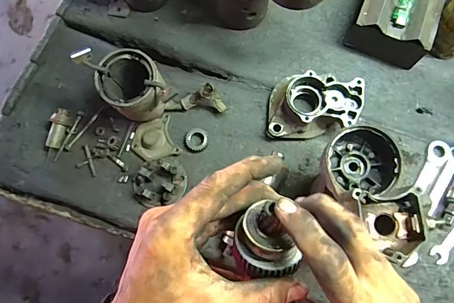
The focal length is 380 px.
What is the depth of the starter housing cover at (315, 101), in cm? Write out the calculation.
Edges: (266, 107), (364, 106)
Real span: about 15.2 cm
Span in the image = sqrt((364 - 266)^2 + (107 - 106)^2) = 98 px
Distance from the camera = focal length * real span / span in the image = 380 * 15.2 / 98 = 58.9 cm
